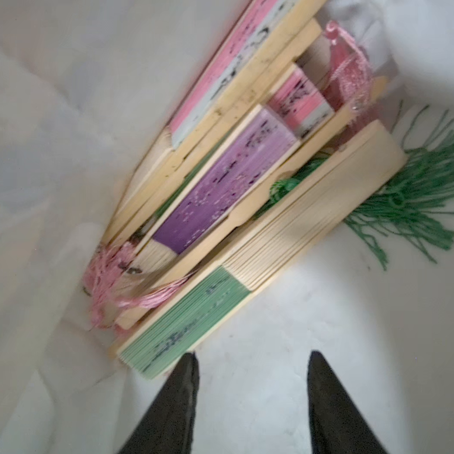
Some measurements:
Would a robot that believes the folding fans at pixel (255, 184) is further left than the green fan at pixel (182, 324) in this view be mistaken? Answer: yes
Suppose something hits the folding fans at pixel (255, 184) on the side next to the green fan at pixel (182, 324). Does the folding fans at pixel (255, 184) move right or left in the image? Answer: right
